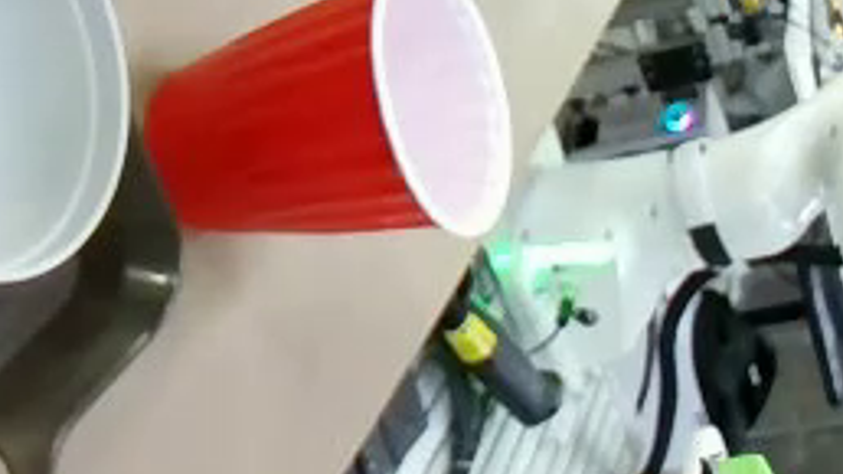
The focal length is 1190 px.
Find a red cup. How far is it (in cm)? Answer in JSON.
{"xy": [357, 112], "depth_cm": 35.7}
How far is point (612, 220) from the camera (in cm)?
101.4
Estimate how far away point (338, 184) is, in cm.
37.2
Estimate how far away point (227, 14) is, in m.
0.479
